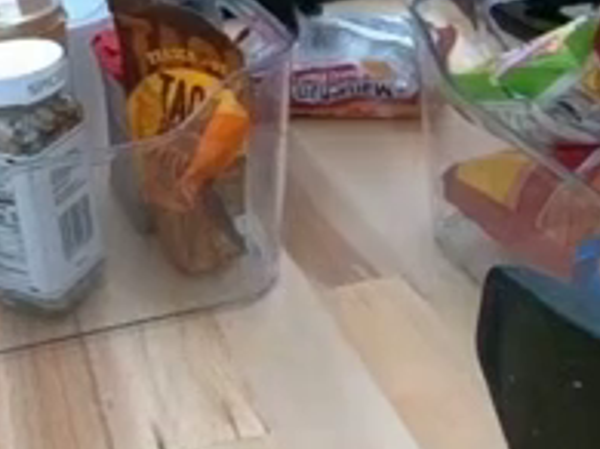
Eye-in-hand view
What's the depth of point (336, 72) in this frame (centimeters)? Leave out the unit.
57.4
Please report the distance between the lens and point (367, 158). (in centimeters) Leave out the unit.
54.1
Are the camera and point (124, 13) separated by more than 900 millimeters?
no
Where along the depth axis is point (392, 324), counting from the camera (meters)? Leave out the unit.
0.412
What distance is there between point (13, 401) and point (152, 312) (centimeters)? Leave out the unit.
7.3
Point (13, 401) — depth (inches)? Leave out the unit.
14.6
